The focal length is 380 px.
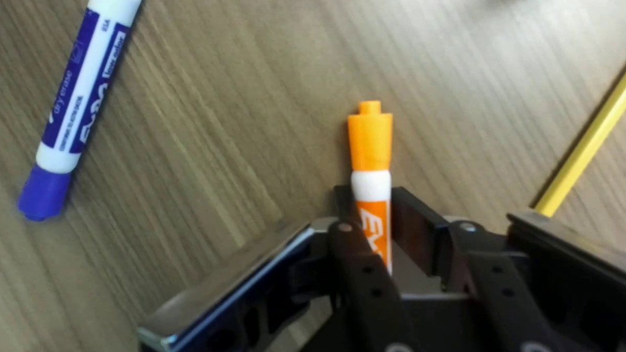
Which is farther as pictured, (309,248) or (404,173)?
(404,173)

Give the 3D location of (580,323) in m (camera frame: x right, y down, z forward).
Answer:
(0.070, 0.039, 0.100)

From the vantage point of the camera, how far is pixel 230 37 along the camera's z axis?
0.168 m

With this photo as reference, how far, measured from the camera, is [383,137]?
0.154 metres

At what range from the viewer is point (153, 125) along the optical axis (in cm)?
18.0

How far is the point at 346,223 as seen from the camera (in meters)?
0.131

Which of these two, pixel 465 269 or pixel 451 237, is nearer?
pixel 465 269

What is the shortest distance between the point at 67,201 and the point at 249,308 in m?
0.149

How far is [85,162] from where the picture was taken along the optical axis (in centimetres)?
18.8

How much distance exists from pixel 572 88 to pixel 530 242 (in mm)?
78

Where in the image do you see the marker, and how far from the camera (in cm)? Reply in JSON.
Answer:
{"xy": [371, 186], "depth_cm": 15.6}

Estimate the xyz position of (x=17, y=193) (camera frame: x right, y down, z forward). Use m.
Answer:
(-0.154, 0.009, 0.197)

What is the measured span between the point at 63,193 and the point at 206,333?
0.476ft

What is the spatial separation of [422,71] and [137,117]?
13.3 cm

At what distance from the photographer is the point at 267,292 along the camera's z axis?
0.330 feet

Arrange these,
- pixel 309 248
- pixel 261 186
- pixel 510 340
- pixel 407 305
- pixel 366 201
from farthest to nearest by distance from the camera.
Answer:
pixel 261 186
pixel 366 201
pixel 309 248
pixel 407 305
pixel 510 340

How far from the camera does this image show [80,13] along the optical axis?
0.177 metres

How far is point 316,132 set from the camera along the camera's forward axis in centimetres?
17.0
